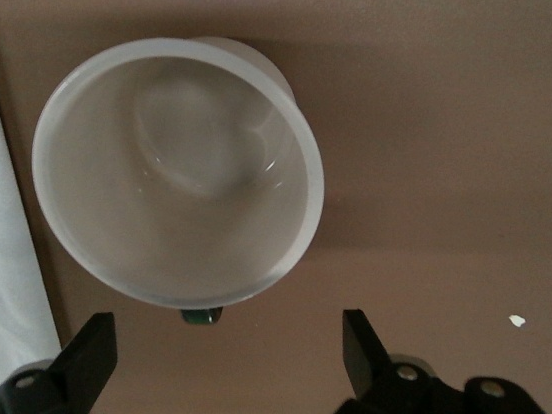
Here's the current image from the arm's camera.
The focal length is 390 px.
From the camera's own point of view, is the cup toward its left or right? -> left
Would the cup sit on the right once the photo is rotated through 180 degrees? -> yes
